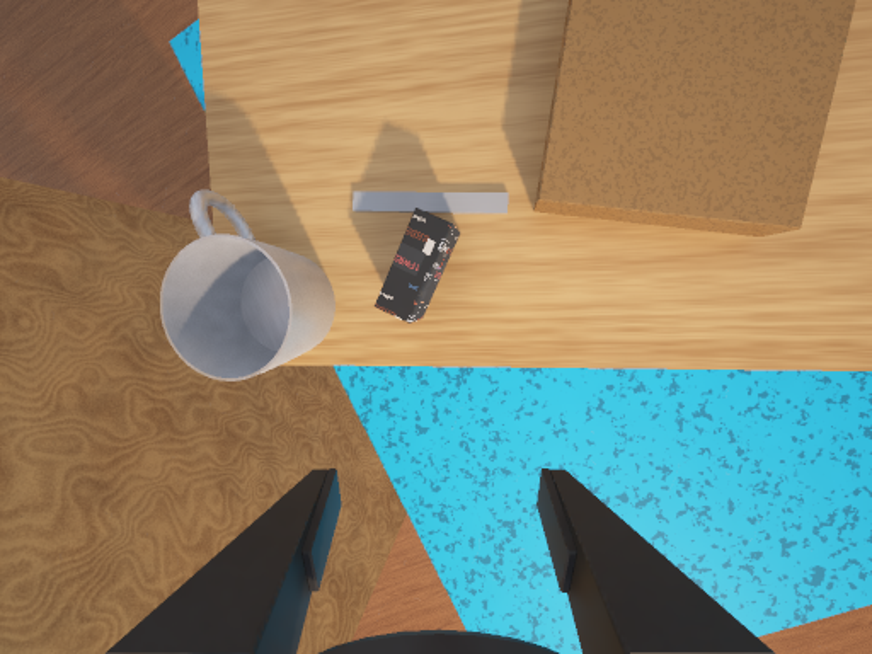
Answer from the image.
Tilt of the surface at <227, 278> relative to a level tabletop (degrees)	85
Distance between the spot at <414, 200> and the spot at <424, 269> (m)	0.068
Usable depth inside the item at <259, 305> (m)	0.071
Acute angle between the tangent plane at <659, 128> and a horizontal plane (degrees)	0
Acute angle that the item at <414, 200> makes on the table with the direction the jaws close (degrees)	3
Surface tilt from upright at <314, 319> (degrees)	4
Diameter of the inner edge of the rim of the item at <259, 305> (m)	0.087
